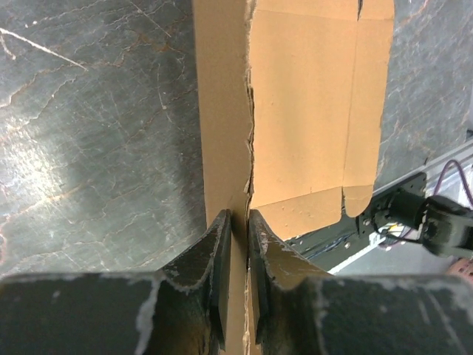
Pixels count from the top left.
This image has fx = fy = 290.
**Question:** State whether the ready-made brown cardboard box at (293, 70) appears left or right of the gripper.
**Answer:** right

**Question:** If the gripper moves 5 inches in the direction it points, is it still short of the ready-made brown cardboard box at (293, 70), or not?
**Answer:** yes

